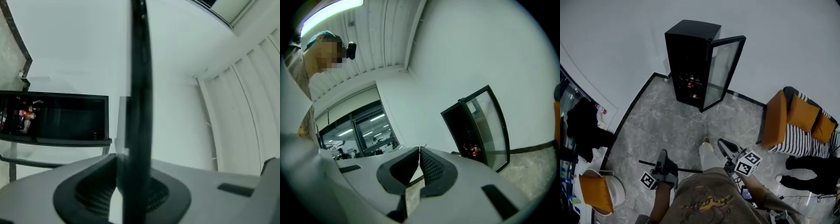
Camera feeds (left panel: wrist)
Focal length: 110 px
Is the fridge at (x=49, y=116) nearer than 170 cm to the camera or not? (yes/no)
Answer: Yes
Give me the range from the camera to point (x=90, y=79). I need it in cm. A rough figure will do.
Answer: 123 cm
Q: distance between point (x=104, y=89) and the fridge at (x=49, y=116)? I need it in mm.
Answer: 697 mm
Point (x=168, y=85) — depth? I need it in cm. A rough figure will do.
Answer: 169 cm
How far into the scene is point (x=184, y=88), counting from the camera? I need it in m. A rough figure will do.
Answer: 1.84 m
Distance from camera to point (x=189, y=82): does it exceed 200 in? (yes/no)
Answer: No
